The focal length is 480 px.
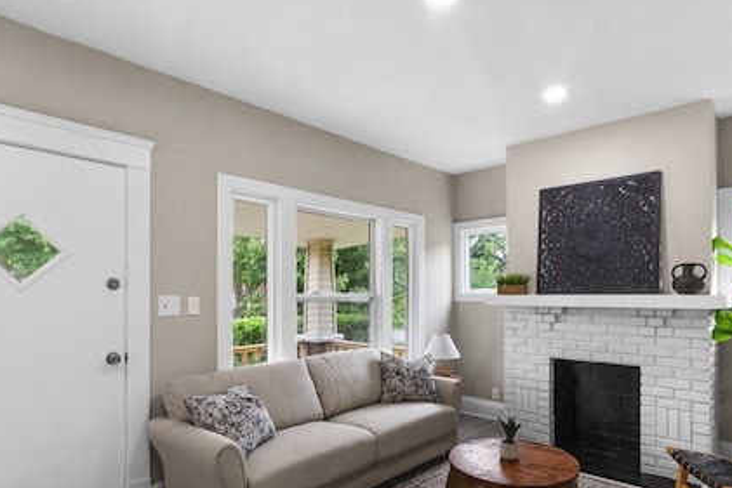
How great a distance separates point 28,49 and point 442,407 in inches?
131

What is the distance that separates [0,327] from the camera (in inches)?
95.5

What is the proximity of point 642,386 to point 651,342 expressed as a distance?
0.34m

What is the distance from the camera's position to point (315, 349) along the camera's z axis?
4.04m

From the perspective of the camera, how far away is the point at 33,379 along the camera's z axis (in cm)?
249

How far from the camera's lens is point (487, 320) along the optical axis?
498 cm

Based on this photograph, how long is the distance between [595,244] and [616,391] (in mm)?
1214

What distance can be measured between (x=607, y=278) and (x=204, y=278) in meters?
2.99

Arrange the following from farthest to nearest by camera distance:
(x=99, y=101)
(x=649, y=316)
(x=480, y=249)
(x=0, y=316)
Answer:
1. (x=480, y=249)
2. (x=649, y=316)
3. (x=99, y=101)
4. (x=0, y=316)

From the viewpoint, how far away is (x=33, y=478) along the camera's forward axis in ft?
7.97

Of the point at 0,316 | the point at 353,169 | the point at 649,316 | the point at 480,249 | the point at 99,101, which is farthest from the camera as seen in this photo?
the point at 480,249

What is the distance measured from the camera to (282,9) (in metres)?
2.44

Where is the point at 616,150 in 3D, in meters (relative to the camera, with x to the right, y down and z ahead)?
(2.00, -0.73, 3.75)

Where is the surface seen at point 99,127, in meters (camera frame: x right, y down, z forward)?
(-1.48, -0.63, 2.85)

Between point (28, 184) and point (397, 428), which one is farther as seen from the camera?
point (397, 428)

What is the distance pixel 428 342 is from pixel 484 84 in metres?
2.52

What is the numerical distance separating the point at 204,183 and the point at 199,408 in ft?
4.83

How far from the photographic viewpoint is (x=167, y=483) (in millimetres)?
2686

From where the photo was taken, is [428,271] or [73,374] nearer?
[73,374]

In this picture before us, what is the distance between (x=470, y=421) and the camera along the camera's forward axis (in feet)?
15.2

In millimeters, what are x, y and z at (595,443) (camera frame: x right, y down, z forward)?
(1939, 1689, 3733)

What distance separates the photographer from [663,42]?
2.61 meters
